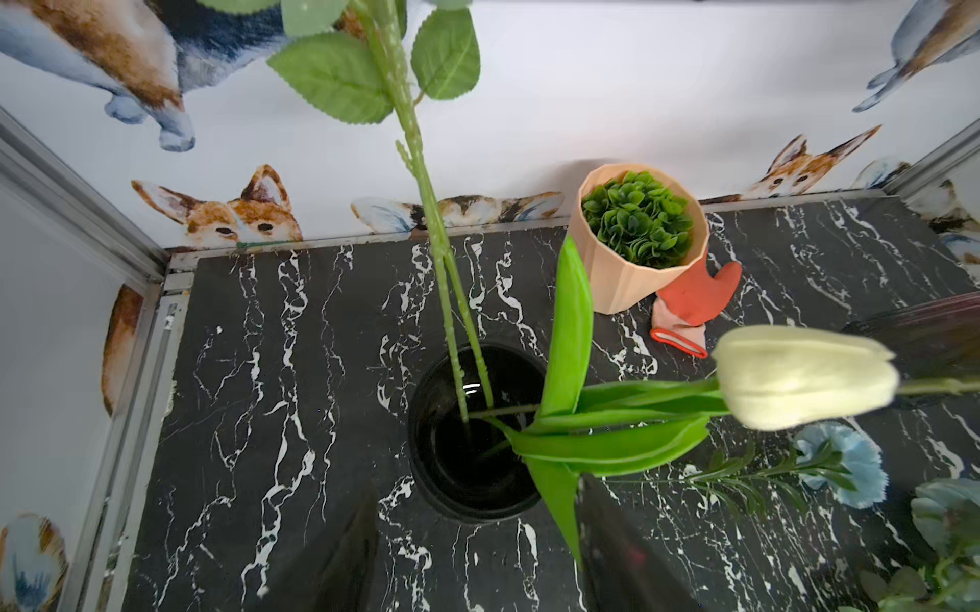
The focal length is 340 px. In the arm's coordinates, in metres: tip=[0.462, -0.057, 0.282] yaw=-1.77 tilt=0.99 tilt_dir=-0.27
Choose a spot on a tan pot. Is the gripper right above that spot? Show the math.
Tan pot: at (624, 281)
Where the gripper would land: (453, 504)
Offset right in the image: about 0.159 m
Offset up in the image: about 0.177 m
Image right, in the arm's axes = (cos(yaw), sin(yaw)) = (cos(-1.77), sin(-1.77)) = (-0.198, -0.980)
Image up, in the arm's axes = (-sin(yaw), cos(yaw)) = (0.980, -0.198)
Move = offset right * image right + offset up * image up = 0.159 * (-0.198, -0.980) + 0.177 * (0.980, -0.198) = (0.142, -0.191) m
New position = tip + move = (0.462, -0.057) + (0.142, -0.191) = (0.604, -0.248) m
Distance to move = sqrt(0.142^2 + (-0.191)^2) = 0.238 m
Lined up (within 0.02 m)? 0.238 >= 0.02, so no
